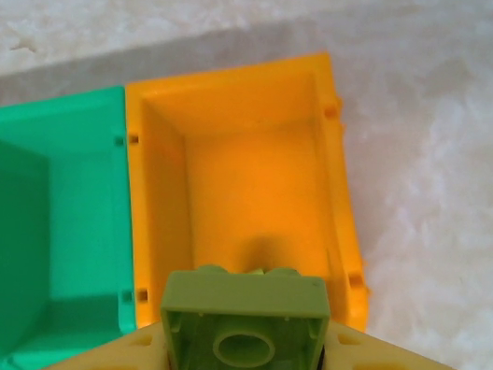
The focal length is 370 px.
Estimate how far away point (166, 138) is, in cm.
25.1
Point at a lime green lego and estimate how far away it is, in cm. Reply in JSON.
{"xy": [245, 325], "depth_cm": 6.9}
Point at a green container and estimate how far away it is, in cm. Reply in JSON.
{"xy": [33, 218], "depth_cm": 28.3}
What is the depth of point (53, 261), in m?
0.296
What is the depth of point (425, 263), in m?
0.251
